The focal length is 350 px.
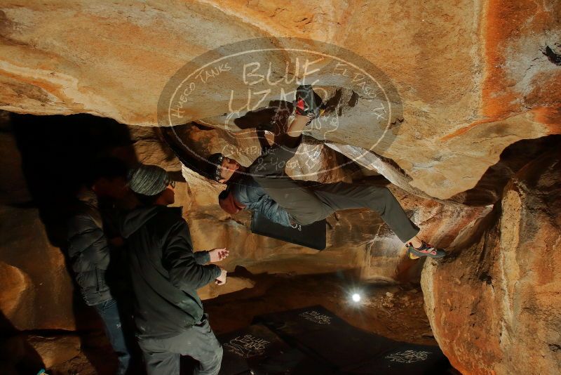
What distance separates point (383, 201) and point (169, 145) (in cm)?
284

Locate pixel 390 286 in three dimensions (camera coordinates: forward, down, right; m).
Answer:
(6.16, 1.74, 1.94)

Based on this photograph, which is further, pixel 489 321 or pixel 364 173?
pixel 364 173

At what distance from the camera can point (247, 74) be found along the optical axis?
245 cm

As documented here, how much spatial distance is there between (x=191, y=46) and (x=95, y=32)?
1.82 ft

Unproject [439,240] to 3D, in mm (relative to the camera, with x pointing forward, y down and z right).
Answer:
(4496, 678, 2033)

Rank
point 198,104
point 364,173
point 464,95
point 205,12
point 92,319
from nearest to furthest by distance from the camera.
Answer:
point 205,12 < point 464,95 < point 198,104 < point 92,319 < point 364,173

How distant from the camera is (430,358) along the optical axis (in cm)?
429

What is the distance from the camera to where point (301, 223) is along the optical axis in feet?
10.7

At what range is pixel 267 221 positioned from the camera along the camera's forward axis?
12.0ft

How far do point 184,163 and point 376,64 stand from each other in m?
3.10

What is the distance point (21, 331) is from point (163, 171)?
2.77m

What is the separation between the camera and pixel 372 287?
620cm

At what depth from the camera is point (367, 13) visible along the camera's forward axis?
1865mm

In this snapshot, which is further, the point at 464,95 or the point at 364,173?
the point at 364,173

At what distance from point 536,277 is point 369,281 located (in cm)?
372

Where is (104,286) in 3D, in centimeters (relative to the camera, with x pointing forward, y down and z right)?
(312, 87, -156)

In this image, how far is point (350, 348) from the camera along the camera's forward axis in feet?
15.0

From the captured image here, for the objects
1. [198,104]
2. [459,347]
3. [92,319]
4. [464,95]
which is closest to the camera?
[464,95]

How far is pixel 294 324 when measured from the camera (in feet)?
16.4

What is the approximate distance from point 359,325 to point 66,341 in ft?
12.7

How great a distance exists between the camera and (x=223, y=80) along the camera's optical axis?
254 cm

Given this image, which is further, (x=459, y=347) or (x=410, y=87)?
(x=459, y=347)
